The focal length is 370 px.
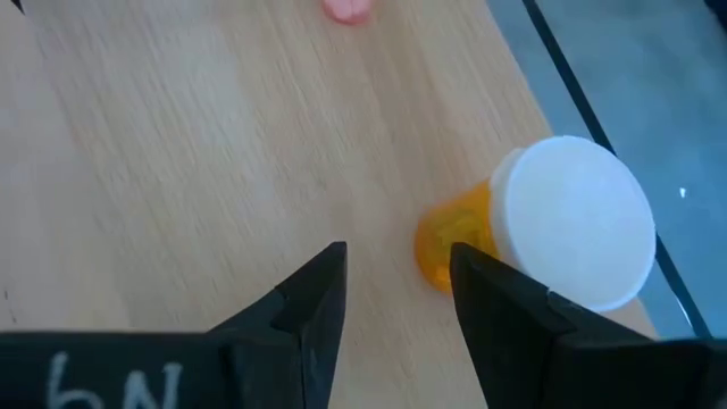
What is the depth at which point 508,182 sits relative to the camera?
8.4 cm

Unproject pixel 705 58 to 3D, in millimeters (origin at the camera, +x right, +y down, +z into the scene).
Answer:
(1598, -667, 1689)

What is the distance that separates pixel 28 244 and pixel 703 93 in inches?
89.49

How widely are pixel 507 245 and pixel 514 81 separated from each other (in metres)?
0.123

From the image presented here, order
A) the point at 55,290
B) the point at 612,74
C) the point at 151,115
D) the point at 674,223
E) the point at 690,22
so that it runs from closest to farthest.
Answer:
1. the point at 55,290
2. the point at 151,115
3. the point at 674,223
4. the point at 612,74
5. the point at 690,22

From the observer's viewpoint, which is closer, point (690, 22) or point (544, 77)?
point (544, 77)

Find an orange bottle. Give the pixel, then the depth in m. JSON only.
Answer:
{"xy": [534, 232], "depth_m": 0.082}

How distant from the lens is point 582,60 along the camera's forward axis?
150.0 centimetres

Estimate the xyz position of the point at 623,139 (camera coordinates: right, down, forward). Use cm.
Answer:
(103.7, -25.2, 144.1)

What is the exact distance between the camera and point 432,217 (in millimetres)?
138

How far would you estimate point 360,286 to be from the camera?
0.448 feet

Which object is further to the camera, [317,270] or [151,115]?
[151,115]

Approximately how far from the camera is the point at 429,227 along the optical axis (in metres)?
0.136

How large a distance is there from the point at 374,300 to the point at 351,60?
0.332 ft

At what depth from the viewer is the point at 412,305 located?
139 mm

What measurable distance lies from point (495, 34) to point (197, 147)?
15.0 cm

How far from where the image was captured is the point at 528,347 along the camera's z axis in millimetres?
67

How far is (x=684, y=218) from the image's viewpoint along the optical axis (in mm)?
1402
